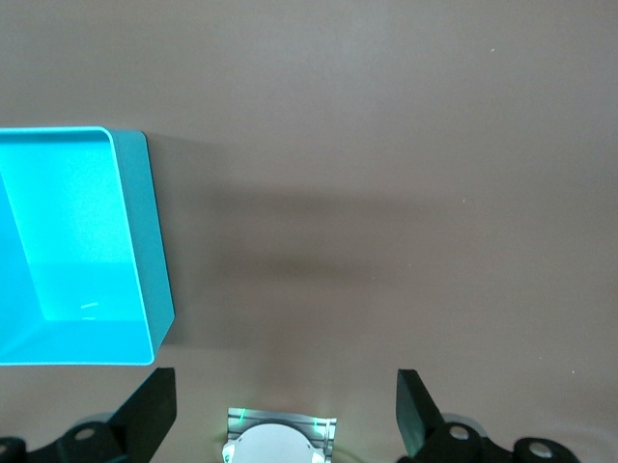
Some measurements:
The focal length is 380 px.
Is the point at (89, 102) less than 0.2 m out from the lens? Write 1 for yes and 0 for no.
0
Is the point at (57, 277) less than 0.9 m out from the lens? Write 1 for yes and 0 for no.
1
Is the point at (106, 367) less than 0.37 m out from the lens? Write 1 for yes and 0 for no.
0
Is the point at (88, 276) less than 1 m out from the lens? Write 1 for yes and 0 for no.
1
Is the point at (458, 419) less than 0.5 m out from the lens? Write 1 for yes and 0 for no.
0
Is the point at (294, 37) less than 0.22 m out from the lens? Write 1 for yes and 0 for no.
0
